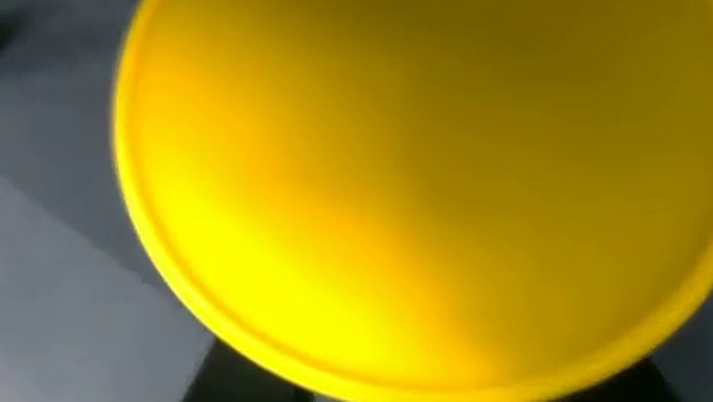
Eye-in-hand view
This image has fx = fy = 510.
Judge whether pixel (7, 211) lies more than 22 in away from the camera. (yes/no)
no
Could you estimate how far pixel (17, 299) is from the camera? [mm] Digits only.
247
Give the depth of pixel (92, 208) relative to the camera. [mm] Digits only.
268
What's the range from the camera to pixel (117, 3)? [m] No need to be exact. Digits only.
0.34
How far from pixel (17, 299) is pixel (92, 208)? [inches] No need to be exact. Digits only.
2
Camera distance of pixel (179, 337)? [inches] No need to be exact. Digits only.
9
